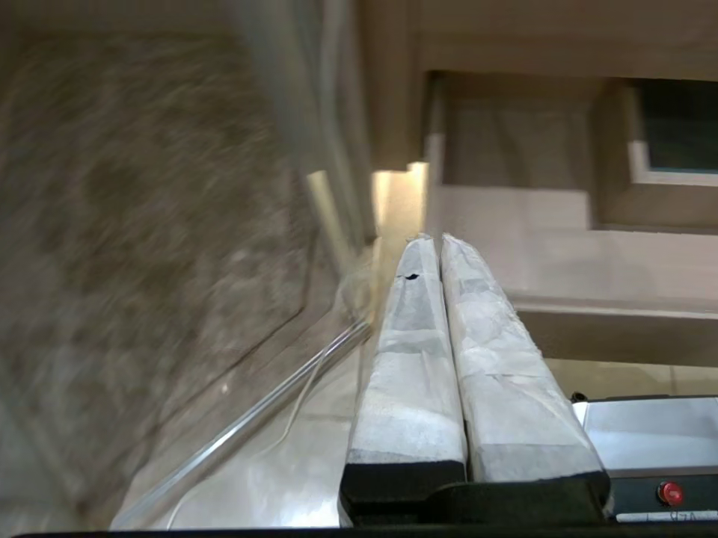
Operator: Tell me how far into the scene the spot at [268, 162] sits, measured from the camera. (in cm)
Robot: roughly 108.6 centimeters
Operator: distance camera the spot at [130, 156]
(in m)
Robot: roughly 1.117 meters
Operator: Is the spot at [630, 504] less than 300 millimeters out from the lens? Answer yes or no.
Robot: no
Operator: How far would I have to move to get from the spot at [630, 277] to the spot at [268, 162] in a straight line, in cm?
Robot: roughly 75.3 centimeters
